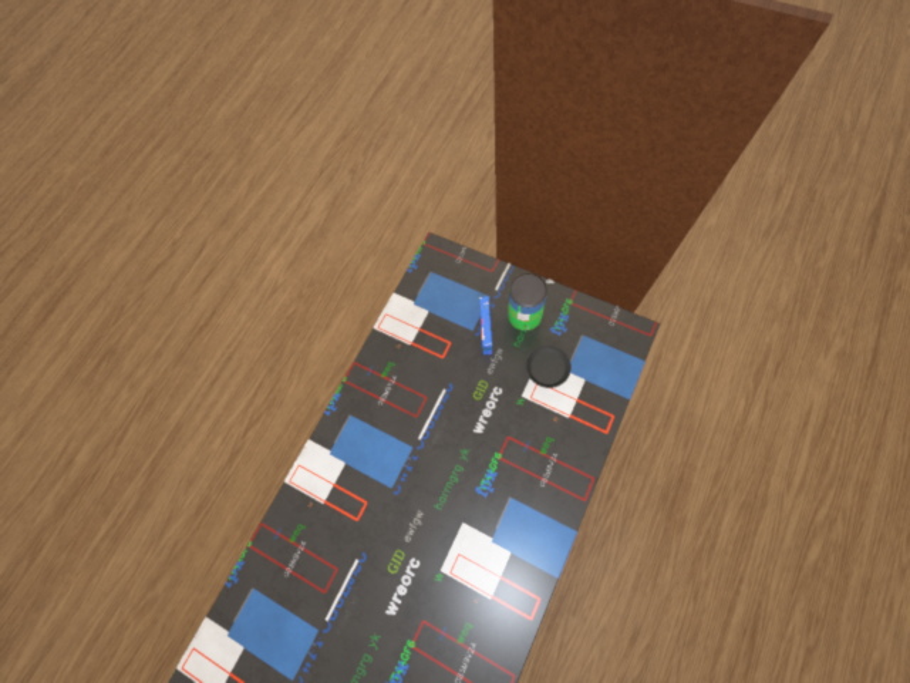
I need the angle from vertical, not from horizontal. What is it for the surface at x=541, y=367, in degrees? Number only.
90
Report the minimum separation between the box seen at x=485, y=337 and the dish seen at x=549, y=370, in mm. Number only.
67
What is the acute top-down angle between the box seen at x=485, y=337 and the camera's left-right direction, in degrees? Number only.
88
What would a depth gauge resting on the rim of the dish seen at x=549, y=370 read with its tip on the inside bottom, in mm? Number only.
10
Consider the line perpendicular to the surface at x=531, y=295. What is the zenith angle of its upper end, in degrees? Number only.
1
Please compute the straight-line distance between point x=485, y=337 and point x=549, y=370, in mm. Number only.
139
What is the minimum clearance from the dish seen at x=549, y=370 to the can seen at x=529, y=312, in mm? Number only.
40
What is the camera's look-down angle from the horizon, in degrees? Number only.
70
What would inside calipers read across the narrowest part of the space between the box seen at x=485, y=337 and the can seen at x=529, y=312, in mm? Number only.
37
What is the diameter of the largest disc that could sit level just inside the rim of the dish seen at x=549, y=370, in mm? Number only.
82
